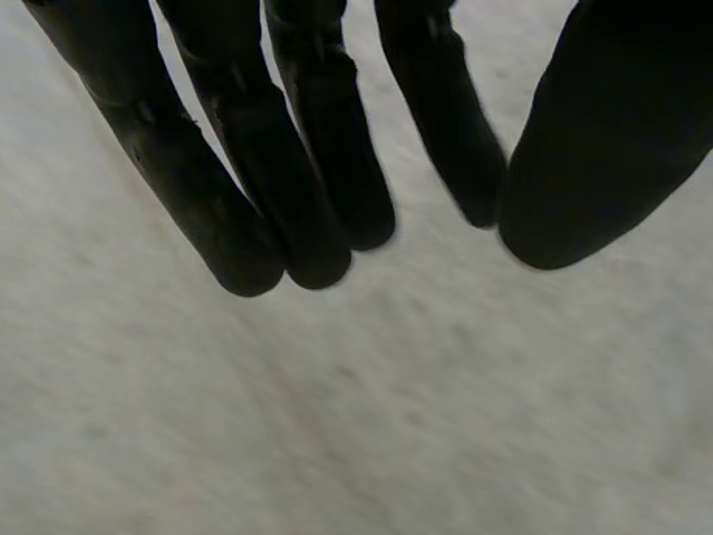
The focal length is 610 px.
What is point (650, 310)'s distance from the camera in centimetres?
69.7

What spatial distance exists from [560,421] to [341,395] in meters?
0.236

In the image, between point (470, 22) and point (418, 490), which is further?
point (470, 22)

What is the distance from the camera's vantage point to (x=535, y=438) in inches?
23.59

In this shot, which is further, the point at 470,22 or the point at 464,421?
the point at 470,22

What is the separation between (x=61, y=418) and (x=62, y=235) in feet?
0.532

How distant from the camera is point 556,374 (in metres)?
0.632

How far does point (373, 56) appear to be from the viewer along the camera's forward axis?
738 mm

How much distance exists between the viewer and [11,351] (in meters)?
0.511

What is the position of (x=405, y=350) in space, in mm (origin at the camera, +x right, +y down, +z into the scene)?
(50, 83, 600)

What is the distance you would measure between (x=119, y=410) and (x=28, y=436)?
6.8cm

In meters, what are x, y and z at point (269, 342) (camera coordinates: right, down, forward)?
(-0.079, 0.070, 0.568)

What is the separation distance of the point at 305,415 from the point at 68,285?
23.5 cm

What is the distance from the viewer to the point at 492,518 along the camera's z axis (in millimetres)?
558

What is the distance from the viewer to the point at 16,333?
20.36 inches

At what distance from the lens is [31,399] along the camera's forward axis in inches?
19.70

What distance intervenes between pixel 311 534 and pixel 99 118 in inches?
17.32

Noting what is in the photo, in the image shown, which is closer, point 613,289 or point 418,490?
point 418,490

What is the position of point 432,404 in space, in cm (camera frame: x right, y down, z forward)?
(7.5, 13.4, 58.6)

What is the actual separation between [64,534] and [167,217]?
28.3 cm

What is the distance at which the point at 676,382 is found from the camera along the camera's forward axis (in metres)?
0.669
